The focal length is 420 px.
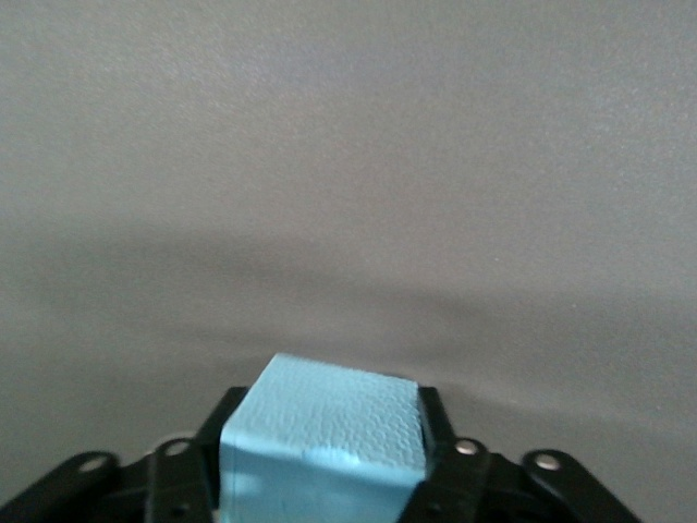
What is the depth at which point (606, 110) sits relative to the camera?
0.485 feet

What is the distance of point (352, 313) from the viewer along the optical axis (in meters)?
0.17

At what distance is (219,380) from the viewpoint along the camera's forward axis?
0.18m

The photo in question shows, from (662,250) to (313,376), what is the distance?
0.449ft

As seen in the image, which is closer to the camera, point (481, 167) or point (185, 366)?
point (481, 167)

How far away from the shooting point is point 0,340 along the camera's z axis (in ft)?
0.59

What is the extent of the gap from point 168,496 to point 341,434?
5.0cm

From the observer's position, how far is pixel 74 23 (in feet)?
0.51

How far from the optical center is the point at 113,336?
0.17m

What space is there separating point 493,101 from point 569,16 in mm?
37

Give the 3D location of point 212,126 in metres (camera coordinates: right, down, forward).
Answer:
(-0.052, -0.051, 0.158)

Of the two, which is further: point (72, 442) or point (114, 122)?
point (72, 442)

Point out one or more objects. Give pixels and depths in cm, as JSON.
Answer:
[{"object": "blue block", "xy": [323, 450], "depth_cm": 11.5}]

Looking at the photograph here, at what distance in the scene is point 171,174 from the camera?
0.531ft

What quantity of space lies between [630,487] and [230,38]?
0.23m

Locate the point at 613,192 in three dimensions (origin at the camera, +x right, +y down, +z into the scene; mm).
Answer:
(95, -26, 152)

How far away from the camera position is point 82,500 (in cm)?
9.6
